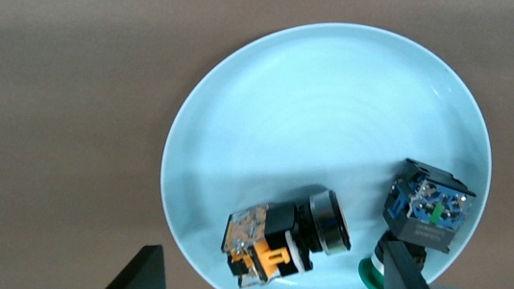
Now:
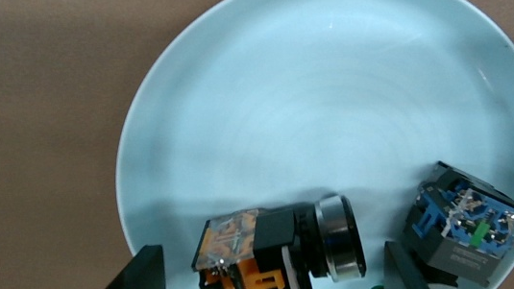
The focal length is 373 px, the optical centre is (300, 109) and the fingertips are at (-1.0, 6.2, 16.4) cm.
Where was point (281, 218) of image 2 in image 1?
[285, 210]
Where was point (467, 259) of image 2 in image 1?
[428, 233]
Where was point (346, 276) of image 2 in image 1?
[336, 251]
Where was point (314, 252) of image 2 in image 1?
[310, 233]
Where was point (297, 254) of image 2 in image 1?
[297, 236]
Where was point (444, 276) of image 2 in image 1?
[413, 247]
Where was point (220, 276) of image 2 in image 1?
[242, 255]
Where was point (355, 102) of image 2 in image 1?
[339, 117]
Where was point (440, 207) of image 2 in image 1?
[406, 195]
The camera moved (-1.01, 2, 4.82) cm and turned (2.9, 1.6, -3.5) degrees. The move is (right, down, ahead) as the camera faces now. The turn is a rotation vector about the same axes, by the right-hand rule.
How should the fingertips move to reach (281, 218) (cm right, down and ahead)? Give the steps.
Match in image 1: (285, 210)
Lens distortion: small
With the camera's turn undone = (285, 210) rotated by (-2.9, -1.6, 3.5) degrees = (267, 229)
Disparity in x = 267 - 281 = -14 px
Pixels from centre = 267 - 300 = -33 px
Depth = (focal length × move right - pixels from centre × move ahead) / disparity = (373 × (-1.01) - (-33) × 4.82) / (-14) = (-376.73 - (-159.06)) / (-14) = -217.67 / (-14) = 15.5 cm
Right of the camera = (x - centre x) × depth / focal length = (281 - 300) × 15.5 / 373 = -0.8 cm
Down from the camera = (y - centre y) × depth / focal length = (218 - 109) × 15.5 / 373 = 4.5 cm
From the fingertips = (right, down, depth) - fingertips = (-0.8, 4.5, 15.5) - (-1.0, 6.2, 16.4) = (0.2, -1.7, -0.9) cm
Between the fingers? maybe
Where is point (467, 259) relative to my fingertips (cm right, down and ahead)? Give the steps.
Match in image 1: (428, 233)
Lens distortion: small
With the camera's turn undone = (428, 233) rotated by (-2.9, -1.6, 3.5) degrees = (410, 261)
Disparity in x = 410 - 467 = -57 px
Pixels from centre = 410 - 300 = 110 px
Depth = (focal length × move right - pixels from centre × move ahead) / disparity = (373 × (-1.01) - 110 × 4.82) / (-57) = (-376.73 - 530.2) / (-57) = -906.93 / (-57) = 15.9 cm
Right of the camera = (x - centre x) × depth / focal length = (467 - 300) × 15.9 / 373 = 7.1 cm
Down from the camera = (y - centre y) × depth / focal length = (259 - 109) × 15.9 / 373 = 6.4 cm
From the fingertips = (right, down, depth) - fingertips = (7.1, 6.4, 15.9) - (-1.0, 6.2, 16.4) = (8.1, 0.2, -0.5) cm
Between the fingers? no
